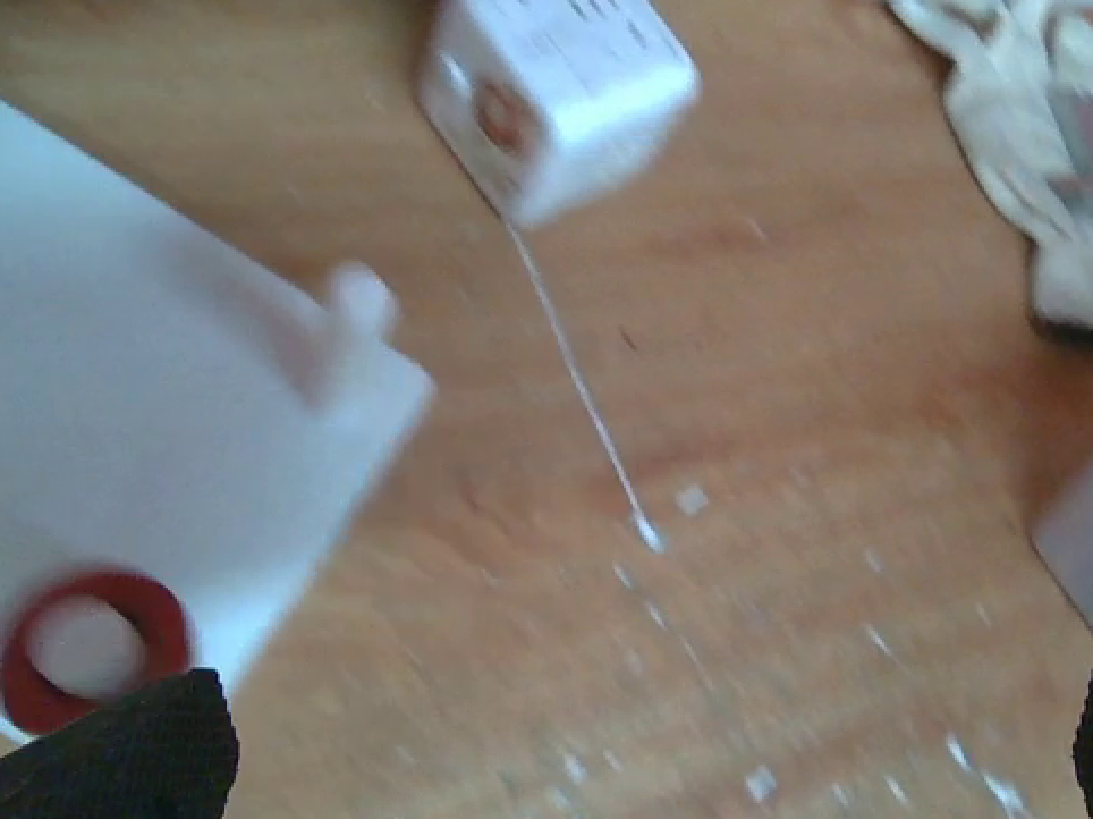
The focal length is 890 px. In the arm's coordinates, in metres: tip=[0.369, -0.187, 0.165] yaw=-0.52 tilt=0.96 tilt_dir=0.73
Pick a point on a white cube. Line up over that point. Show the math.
White cube: pixel (558, 80)
Spot straight below the gripper: (419, 773)
Gap right in the image ≈ 0.009 m
Gap up in the image ≈ 0.173 m
Image right, in the arm's axes = (cos(yaw), sin(yaw)) = (cos(-0.52), sin(-0.52)) = (0.868, -0.497)
Image up, in the arm's axes = (-sin(yaw), cos(yaw)) = (0.497, 0.868)
Move = gap right * image right + gap up * image up = 0.009 * (0.868, -0.497) + 0.173 * (0.497, 0.868) = (0.094, 0.146) m
Goal = tip + move = (0.369, -0.187) + (0.094, 0.146) = (0.463, -0.041) m
Distance to move = sqrt(0.094^2 + 0.146^2) = 0.174 m
Already lined up (within 0.02 m)? 0.174 >= 0.02, so no
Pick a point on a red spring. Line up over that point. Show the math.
Red spring: pixel (98, 645)
Spot straight below the gripper: (419, 773)
Gap right in the image ≈ -0.066 m
Gap up in the image ≈ 0.015 m
Image right, in the arm's axes = (cos(yaw), sin(yaw)) = (cos(-0.52), sin(-0.52)) = (0.868, -0.497)
Image up, in the arm's axes = (-sin(yaw), cos(yaw)) = (0.497, 0.868)
Move = gap right * image right + gap up * image up = -0.066 * (0.868, -0.497) + 0.015 * (0.497, 0.868) = (-0.050, 0.046) m
Goal = tip + move = (0.369, -0.187) + (-0.050, 0.046) = (0.319, -0.141) m
Distance to move = sqrt((-0.050)^2 + 0.046^2) = 0.068 m
Already lined up (within 0.02 m)? 0.068 >= 0.02, so no
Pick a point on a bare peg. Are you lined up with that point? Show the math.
Bare peg: pixel (352, 311)
Spot straight below the gripper: (419, 773)
Gap right in the image ≈ -0.035 m
Gap up in the image ≈ 0.084 m
Image right, in the arm's axes = (cos(yaw), sin(yaw)) = (cos(-0.52), sin(-0.52)) = (0.868, -0.497)
Image up, in the arm's axes = (-sin(yaw), cos(yaw)) = (0.497, 0.868)
Move = gap right * image right + gap up * image up = -0.035 * (0.868, -0.497) + 0.084 * (0.497, 0.868) = (0.011, 0.090) m
Goal = tip + move = (0.369, -0.187) + (0.011, 0.090) = (0.380, -0.097) m
Distance to move = sqrt(0.011^2 + 0.090^2) = 0.091 m
Lined up (within 0.02 m)? 0.091 >= 0.02, so no
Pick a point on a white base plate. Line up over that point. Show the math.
White base plate: pixel (112, 436)
Spot straight below the gripper: (419, 773)
Gap right in the image ≈ -0.082 m
Gap up in the image ≈ 0.071 m
Image right, in the arm's axes = (cos(yaw), sin(yaw)) = (cos(-0.52), sin(-0.52)) = (0.868, -0.497)
Image up, in the arm's axes = (-sin(yaw), cos(yaw)) = (0.497, 0.868)
Move = gap right * image right + gap up * image up = -0.082 * (0.868, -0.497) + 0.071 * (0.497, 0.868) = (-0.036, 0.102) m
Goal = tip + move = (0.369, -0.187) + (-0.036, 0.102) = (0.333, -0.085) m
Distance to move = sqrt((-0.036)^2 + 0.102^2) = 0.108 m
Already lined up (within 0.02 m)? 0.108 >= 0.02, so no
